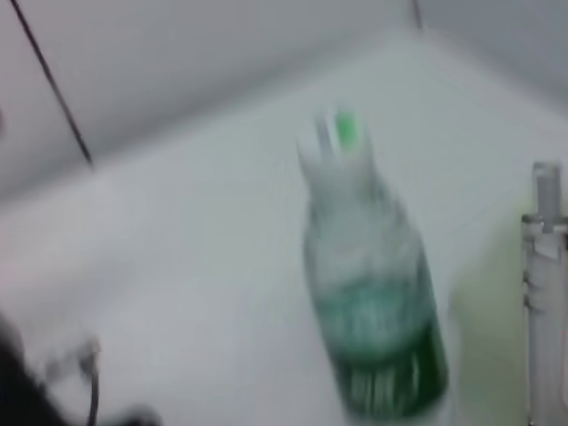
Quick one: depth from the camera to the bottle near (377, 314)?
Looks like 37.0 cm.
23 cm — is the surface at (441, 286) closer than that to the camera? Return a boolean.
False
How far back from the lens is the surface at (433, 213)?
About 58.1 cm.
